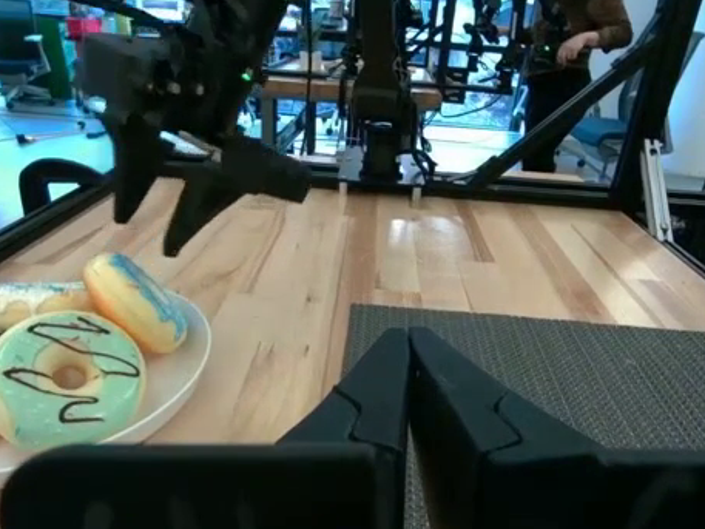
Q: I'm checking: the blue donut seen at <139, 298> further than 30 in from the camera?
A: Nope.
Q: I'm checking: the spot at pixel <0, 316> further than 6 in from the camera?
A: Yep.
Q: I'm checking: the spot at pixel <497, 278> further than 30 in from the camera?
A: Nope.
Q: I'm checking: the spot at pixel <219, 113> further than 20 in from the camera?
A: Nope.
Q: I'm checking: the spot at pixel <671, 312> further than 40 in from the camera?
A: Nope.
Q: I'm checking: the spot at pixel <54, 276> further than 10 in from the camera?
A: Yep.
